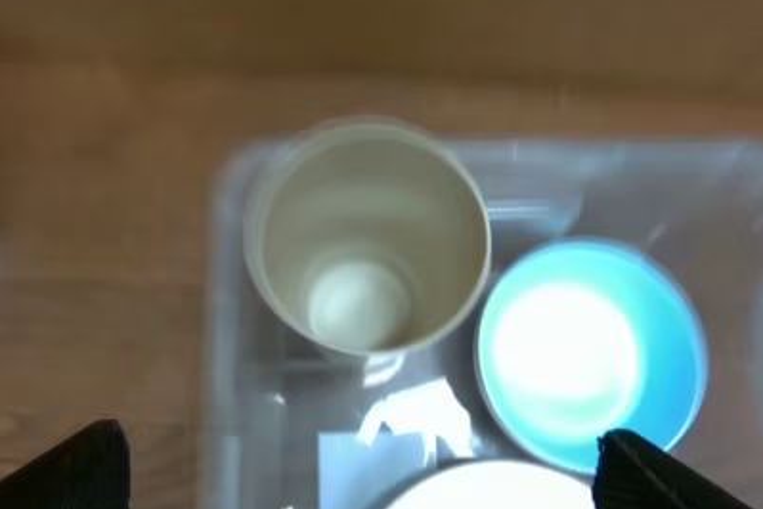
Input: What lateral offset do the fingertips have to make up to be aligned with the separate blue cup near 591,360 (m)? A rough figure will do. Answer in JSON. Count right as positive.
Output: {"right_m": 0.13}
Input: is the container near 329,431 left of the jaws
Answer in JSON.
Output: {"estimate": true}
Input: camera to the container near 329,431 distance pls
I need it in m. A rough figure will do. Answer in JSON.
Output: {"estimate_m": 0.38}
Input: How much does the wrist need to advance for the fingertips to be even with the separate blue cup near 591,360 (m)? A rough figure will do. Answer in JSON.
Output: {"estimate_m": 0.23}
